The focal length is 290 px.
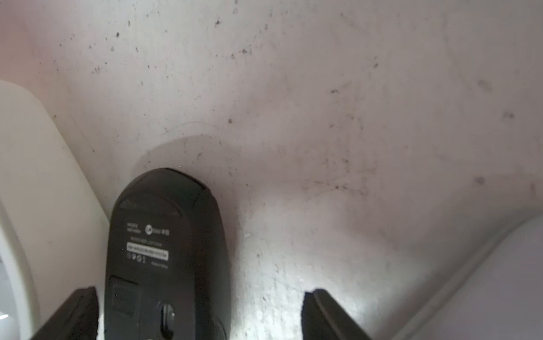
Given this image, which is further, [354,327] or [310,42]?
[310,42]

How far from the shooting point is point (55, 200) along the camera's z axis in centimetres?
11.7

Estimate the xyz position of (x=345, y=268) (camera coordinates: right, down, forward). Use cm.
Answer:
(2.8, 3.7, 13.6)

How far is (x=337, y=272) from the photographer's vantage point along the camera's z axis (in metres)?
0.14

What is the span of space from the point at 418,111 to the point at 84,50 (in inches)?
6.42

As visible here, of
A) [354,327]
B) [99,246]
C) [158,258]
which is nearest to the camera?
[354,327]

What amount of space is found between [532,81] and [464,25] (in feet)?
0.09

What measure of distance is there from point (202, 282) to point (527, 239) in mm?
108

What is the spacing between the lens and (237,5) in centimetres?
12.7

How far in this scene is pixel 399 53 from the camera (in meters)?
0.12

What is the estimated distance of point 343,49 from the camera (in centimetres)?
12.4

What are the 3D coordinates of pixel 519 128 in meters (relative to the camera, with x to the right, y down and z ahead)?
(0.081, -0.014, 0.121)

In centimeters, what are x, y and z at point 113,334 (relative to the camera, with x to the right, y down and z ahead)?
(-7.1, 6.8, 12.5)

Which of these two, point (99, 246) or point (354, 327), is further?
point (99, 246)

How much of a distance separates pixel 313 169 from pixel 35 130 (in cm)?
13.8

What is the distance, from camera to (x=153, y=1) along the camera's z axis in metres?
0.13

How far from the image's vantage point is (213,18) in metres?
0.13

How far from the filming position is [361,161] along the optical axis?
12.9 cm

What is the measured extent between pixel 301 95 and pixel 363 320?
0.295 ft

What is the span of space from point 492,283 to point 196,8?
146mm

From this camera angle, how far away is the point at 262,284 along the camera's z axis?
0.14 meters

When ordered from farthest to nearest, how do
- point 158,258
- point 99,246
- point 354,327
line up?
point 99,246
point 158,258
point 354,327
